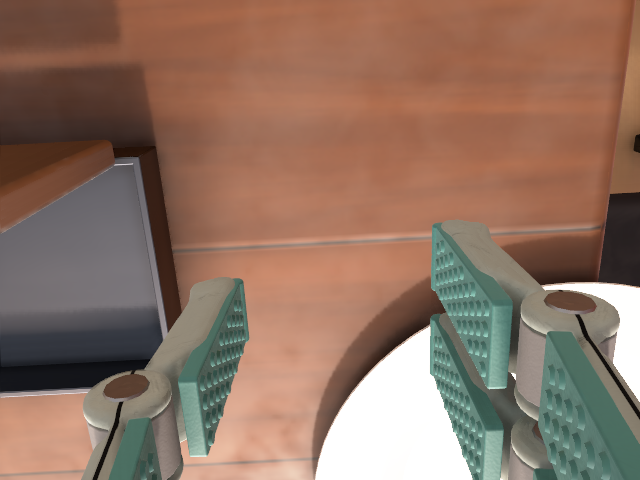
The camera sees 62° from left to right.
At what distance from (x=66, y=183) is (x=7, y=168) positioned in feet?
0.063

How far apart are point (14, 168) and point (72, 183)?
0.067 ft

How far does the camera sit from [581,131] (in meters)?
0.282

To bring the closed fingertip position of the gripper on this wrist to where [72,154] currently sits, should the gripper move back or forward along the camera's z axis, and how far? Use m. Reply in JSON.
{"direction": "forward", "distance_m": 0.079}

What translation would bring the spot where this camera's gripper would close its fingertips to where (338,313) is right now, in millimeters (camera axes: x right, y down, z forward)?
(6, 20, 187)

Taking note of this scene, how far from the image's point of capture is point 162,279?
279 millimetres

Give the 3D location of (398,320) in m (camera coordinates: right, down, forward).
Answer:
(0.047, 0.048, 0.318)

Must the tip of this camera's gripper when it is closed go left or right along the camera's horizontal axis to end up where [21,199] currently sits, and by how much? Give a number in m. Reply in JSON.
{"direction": "left", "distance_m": 0.097}

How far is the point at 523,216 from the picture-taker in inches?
11.70

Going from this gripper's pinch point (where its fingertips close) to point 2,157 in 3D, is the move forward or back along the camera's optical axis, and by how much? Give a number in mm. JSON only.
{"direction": "forward", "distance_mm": 80}

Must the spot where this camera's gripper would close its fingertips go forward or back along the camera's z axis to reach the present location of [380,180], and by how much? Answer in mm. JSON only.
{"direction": "forward", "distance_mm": 161}

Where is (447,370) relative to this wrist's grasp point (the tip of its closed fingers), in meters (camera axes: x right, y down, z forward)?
(0.026, 0.008, 0.000)

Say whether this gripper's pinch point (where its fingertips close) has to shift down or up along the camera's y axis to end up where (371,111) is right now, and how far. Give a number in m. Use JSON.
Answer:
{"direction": "up", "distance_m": 0.090}

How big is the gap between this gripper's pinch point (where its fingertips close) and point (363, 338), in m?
0.198

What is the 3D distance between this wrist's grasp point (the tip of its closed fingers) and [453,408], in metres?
0.031

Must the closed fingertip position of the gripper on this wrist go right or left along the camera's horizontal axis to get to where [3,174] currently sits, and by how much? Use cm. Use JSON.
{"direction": "left", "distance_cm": 10.9}

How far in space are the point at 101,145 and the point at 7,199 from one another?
0.079 meters

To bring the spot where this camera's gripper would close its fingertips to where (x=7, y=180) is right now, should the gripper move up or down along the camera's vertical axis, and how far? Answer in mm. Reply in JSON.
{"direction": "up", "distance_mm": 42}

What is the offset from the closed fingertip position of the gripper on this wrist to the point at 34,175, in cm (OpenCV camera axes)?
(-9.9, -4.4, 4.7)

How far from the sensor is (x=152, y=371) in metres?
0.099
